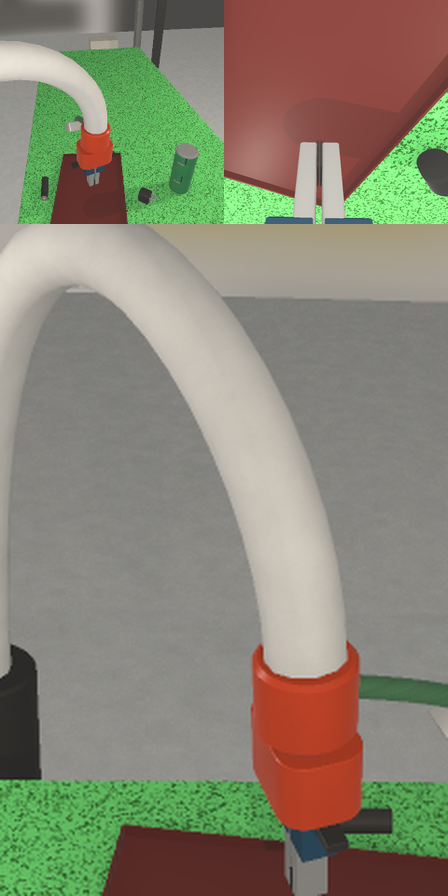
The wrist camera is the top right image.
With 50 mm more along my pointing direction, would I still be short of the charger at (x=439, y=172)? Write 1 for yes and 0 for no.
0
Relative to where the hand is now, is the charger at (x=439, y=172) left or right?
right
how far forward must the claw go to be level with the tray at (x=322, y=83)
about 5.9 cm
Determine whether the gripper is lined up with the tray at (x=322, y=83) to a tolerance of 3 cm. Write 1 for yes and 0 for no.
1
